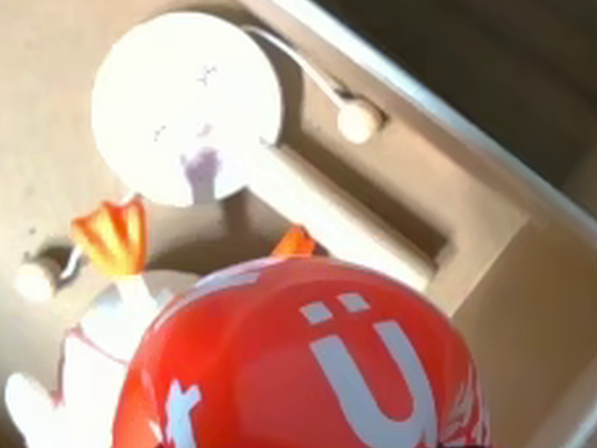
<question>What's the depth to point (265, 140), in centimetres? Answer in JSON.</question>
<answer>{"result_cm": 22.9}</answer>
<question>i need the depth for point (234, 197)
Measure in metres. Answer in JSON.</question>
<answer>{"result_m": 0.235}</answer>
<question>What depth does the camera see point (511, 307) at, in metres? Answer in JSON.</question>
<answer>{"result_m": 0.210}</answer>
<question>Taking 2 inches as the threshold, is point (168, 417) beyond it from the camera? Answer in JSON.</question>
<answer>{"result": true}</answer>
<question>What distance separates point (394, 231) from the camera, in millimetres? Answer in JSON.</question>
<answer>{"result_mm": 233}</answer>
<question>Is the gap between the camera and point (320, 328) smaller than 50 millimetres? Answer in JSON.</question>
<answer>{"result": false}</answer>
